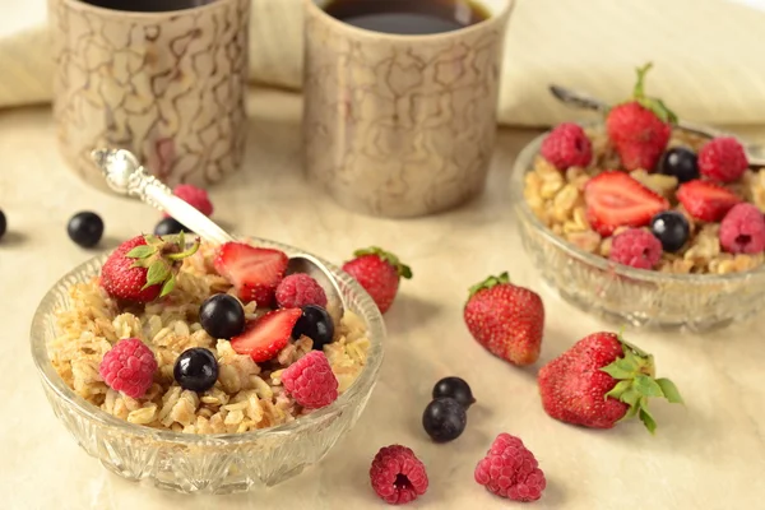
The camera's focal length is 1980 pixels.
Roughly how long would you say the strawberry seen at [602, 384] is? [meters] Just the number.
0.048

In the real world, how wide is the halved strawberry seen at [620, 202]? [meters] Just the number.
0.025

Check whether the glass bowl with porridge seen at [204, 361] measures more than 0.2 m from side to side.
no

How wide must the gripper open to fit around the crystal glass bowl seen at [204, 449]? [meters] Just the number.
0.100

